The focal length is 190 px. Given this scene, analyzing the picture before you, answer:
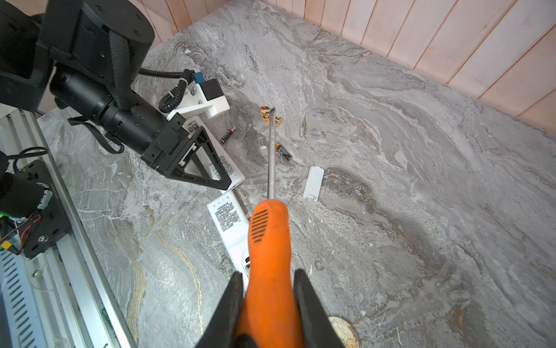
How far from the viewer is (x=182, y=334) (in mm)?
267

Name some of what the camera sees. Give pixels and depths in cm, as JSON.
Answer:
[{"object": "orange-handled screwdriver", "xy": [268, 241], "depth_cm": 8.3}]

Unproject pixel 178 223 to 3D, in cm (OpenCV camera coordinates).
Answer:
(-14.8, 8.5, 33.5)

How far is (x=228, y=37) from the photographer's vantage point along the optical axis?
0.564 metres

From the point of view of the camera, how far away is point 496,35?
1.166 ft

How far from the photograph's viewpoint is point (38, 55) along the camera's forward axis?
0.162 metres

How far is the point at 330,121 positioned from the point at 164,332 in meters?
0.431

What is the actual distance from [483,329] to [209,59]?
2.271ft

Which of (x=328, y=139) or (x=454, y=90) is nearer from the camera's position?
(x=328, y=139)

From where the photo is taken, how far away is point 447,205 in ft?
1.018

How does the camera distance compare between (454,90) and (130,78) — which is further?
(454,90)

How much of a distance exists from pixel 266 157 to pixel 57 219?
392mm

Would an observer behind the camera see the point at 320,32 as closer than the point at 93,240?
No

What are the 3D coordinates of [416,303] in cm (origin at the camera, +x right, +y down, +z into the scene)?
(20.4, 16.6, 26.0)

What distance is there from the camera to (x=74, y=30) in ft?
0.531

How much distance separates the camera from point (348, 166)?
354mm

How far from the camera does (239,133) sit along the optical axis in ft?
1.339

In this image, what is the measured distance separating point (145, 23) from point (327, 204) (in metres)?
0.325
